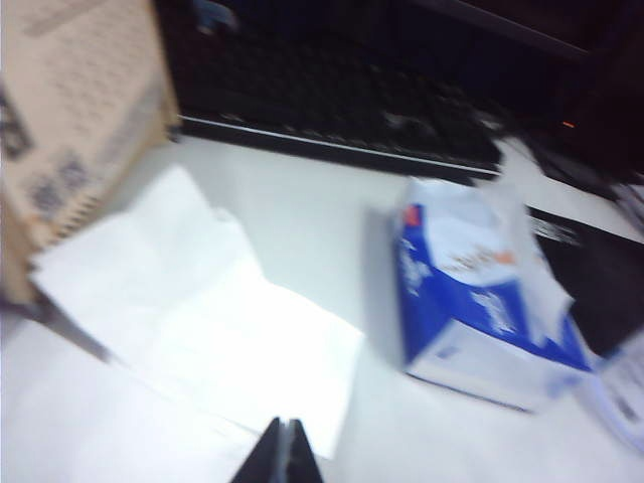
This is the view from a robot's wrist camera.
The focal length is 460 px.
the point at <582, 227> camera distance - 55.8 cm
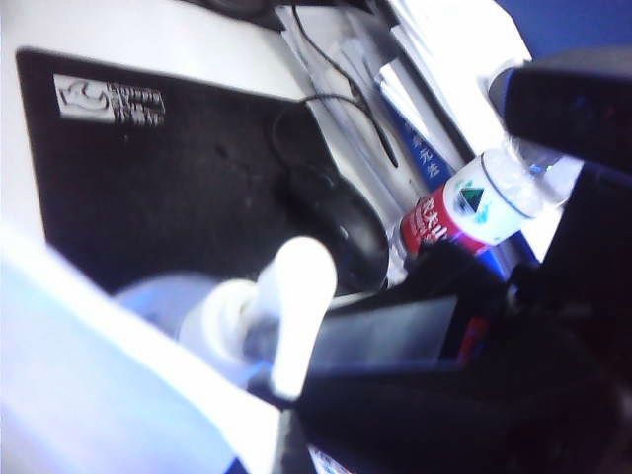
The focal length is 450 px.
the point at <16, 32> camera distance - 30.2 cm
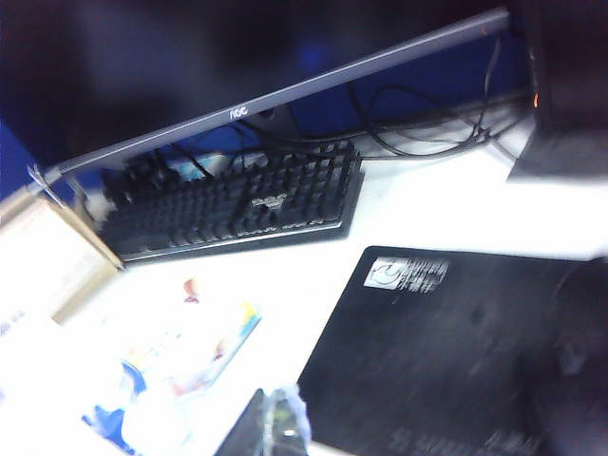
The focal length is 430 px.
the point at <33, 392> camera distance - 48.8 cm
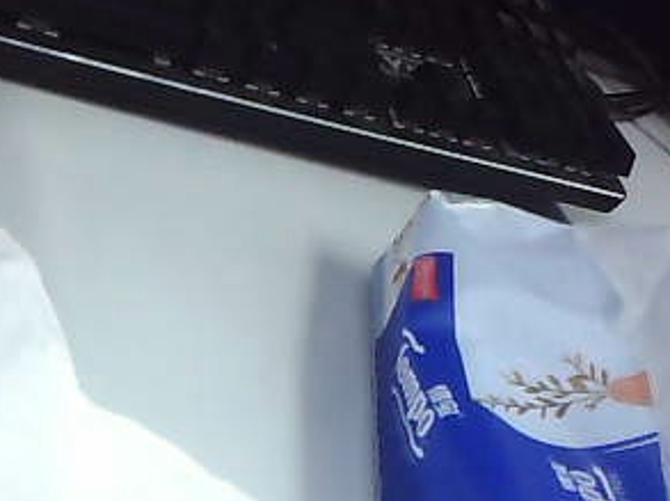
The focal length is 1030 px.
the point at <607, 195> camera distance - 52.6 cm
